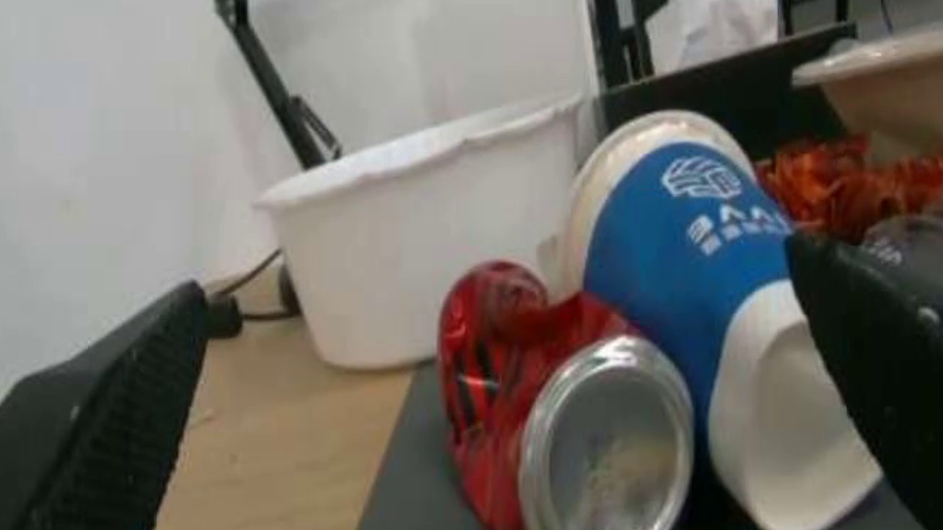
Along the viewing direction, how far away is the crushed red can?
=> The camera is 189 mm from the crushed red can.
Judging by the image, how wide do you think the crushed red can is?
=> 79 mm
